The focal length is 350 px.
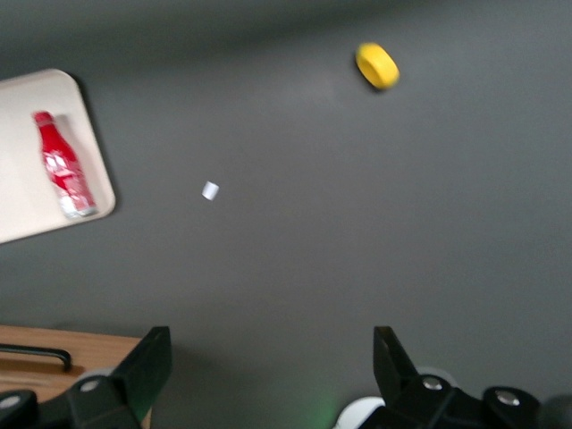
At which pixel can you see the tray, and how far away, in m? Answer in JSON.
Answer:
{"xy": [22, 192], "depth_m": 0.629}

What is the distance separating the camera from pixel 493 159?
669 mm

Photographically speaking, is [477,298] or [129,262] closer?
[129,262]

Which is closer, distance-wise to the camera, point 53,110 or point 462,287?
point 53,110

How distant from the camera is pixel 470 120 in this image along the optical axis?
65.6 cm

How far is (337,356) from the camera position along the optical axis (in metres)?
0.702

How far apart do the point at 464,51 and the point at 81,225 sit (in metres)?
0.790

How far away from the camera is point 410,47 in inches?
25.05

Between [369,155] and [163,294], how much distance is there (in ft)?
1.569

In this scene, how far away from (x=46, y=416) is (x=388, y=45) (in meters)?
0.701

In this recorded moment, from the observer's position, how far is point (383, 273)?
68.5cm

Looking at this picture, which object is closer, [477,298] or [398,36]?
[398,36]

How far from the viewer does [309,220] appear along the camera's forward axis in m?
0.663

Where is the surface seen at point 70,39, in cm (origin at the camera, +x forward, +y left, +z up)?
(60.1, 38.7, 30.9)

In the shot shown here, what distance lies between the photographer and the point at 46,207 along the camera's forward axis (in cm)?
63.4

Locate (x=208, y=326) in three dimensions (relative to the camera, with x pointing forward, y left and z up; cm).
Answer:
(67.8, 16.0, -22.0)

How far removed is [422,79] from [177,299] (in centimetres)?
62.9

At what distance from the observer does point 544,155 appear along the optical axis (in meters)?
0.674
